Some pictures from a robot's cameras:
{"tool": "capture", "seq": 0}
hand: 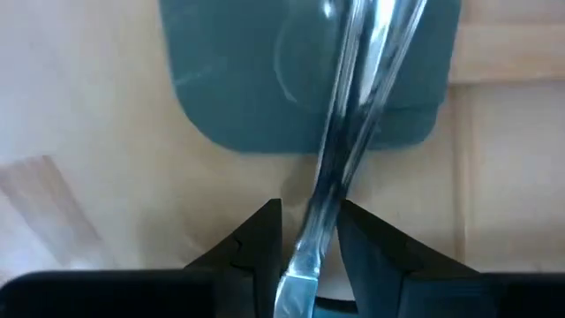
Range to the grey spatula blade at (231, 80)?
about 0.09 m
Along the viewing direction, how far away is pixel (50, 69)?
about 0.09 m
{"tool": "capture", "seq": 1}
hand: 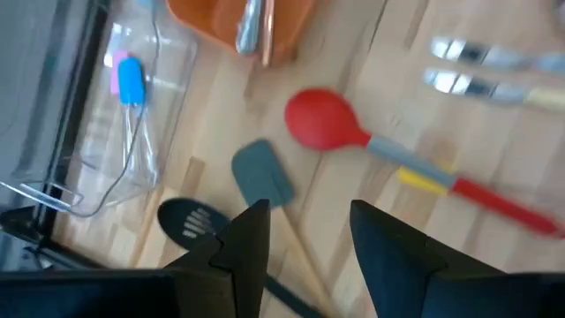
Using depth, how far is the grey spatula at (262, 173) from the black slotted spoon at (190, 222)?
about 0.12 m
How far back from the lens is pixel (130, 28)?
about 0.39 m
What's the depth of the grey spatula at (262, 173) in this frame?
about 0.36 m
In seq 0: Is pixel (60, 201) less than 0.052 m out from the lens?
no
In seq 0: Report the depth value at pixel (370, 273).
about 0.08 m
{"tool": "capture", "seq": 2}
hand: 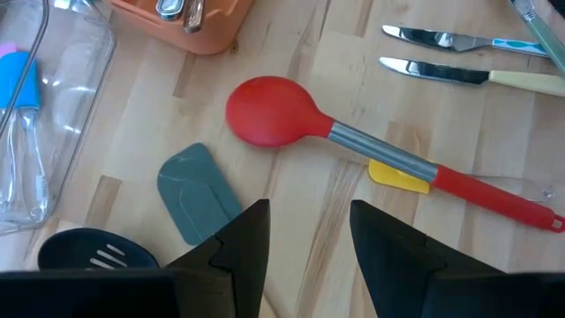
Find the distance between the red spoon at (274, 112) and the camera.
about 0.25 m
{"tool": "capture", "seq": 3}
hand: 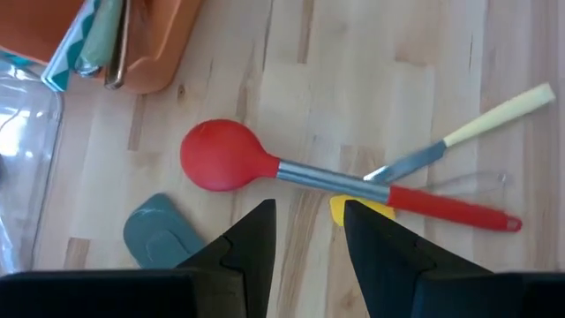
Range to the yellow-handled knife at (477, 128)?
about 0.28 m
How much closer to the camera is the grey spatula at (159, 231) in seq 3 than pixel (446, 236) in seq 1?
0.05 m
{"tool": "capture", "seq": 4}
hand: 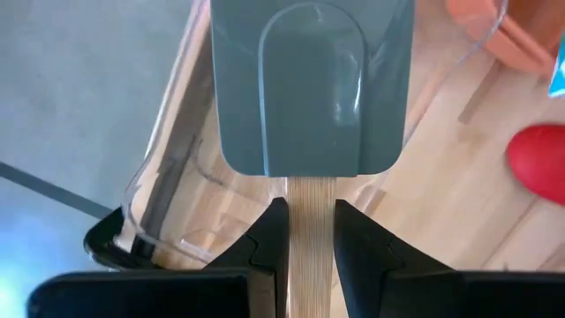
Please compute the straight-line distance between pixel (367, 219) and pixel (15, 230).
about 1.86 m
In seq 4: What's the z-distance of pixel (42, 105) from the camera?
about 1.17 m
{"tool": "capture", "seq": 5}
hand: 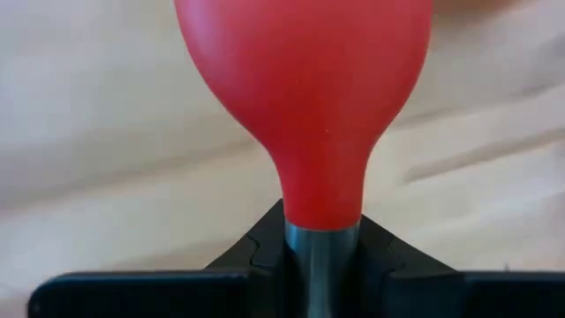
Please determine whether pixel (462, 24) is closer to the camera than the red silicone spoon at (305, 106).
no
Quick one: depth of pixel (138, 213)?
about 0.18 m
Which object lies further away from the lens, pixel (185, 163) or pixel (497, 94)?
pixel (497, 94)
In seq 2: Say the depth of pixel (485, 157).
about 0.27 m
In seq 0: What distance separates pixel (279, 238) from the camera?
about 0.09 m
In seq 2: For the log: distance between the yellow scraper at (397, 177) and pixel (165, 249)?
about 0.23 m
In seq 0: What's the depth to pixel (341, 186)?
about 0.11 m
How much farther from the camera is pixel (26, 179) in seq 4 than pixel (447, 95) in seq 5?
1.06 m
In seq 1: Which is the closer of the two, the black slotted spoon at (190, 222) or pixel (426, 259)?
pixel (426, 259)
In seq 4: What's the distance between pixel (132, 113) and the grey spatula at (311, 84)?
about 1.25 m
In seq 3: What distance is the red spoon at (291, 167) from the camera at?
about 0.25 m
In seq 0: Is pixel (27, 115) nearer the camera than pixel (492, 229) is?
yes
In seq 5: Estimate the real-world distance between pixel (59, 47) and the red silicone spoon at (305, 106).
about 0.18 m
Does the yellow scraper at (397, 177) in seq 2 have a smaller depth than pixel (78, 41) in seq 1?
yes
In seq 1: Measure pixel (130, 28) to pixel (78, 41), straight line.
about 0.08 m
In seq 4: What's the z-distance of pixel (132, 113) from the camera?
about 1.15 m
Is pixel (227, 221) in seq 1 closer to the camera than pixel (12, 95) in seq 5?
no
